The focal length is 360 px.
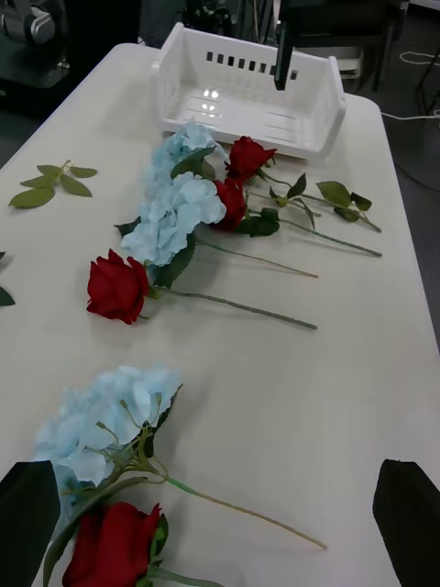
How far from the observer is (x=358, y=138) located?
0.839 meters

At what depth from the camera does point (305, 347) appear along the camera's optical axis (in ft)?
1.571

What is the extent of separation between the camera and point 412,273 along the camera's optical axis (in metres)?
0.592

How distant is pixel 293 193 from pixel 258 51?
0.396m

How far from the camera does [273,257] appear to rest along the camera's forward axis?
0.569 meters

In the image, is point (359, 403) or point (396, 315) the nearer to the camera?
point (359, 403)

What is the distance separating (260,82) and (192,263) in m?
0.572

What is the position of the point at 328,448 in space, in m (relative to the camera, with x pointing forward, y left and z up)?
(0.404, -0.125, -0.176)

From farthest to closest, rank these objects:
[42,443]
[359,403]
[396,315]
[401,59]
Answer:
1. [401,59]
2. [396,315]
3. [359,403]
4. [42,443]

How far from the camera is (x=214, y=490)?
36.4 centimetres

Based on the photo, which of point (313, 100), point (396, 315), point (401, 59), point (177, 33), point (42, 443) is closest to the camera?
point (42, 443)

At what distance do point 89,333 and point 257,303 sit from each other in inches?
8.96

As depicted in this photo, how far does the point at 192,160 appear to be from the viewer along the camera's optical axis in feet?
1.771

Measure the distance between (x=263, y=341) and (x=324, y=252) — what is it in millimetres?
210

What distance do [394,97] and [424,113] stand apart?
296mm

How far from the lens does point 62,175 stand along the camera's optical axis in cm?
60.8

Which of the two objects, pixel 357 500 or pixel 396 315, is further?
pixel 396 315

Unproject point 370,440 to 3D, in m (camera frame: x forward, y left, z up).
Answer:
(0.417, -0.178, -0.172)

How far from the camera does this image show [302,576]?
1.087 feet

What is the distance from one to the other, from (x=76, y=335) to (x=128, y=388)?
14.9 centimetres

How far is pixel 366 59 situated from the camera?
1.885 meters

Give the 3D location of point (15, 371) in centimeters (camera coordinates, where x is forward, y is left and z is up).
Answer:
(40.5, 23.0, -8.8)

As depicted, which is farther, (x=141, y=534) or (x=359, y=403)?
(x=359, y=403)
